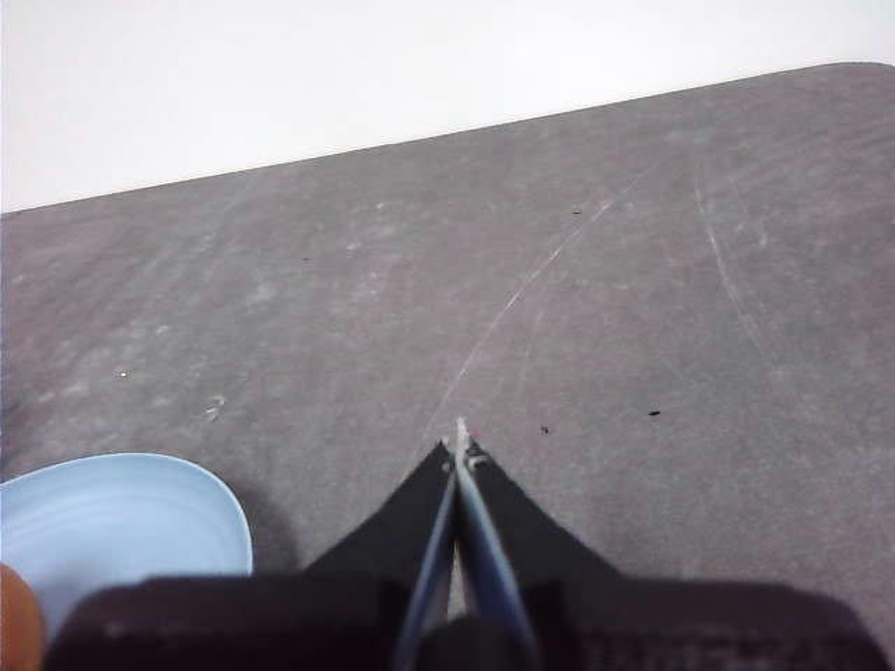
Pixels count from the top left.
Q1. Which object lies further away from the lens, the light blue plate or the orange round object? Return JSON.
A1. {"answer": "light blue plate"}

